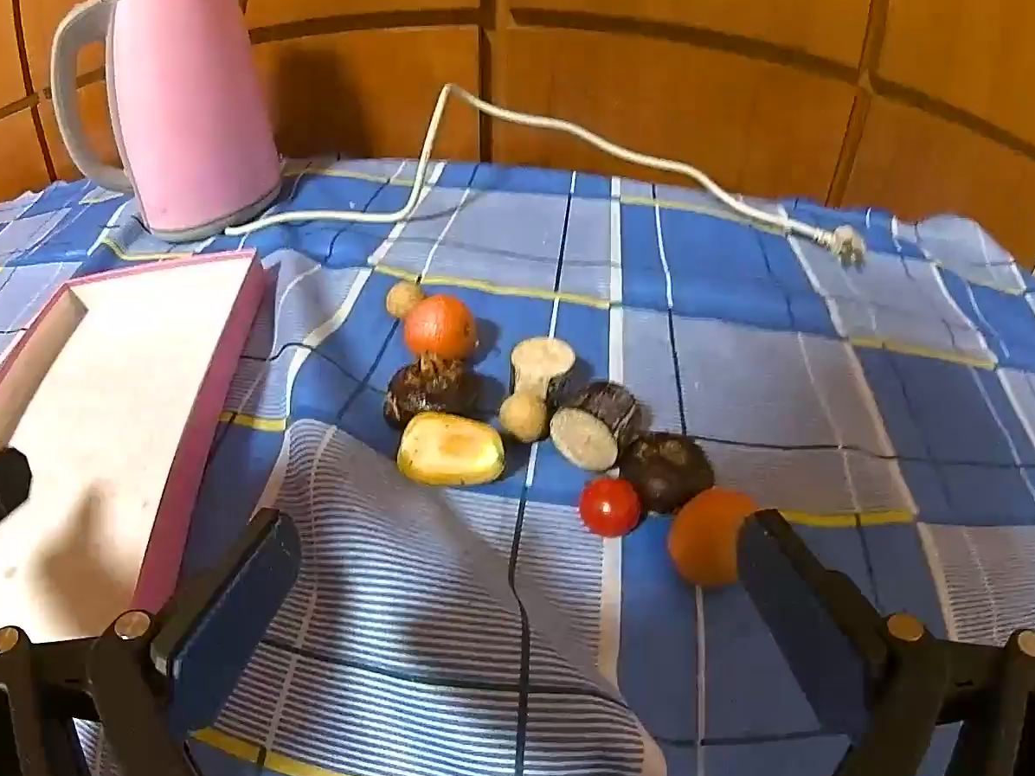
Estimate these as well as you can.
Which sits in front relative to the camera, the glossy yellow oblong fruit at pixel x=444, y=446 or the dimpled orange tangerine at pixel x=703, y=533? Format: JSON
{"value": "dimpled orange tangerine"}
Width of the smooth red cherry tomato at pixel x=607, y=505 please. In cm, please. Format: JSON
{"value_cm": 2.6}
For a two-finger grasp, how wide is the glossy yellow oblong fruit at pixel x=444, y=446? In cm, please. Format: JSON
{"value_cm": 3.0}
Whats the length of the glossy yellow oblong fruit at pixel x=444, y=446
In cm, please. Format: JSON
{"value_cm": 4.5}
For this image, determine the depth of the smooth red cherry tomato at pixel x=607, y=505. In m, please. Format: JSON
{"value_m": 0.211}
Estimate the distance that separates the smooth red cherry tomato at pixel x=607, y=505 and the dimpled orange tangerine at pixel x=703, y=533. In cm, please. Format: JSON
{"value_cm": 4.2}
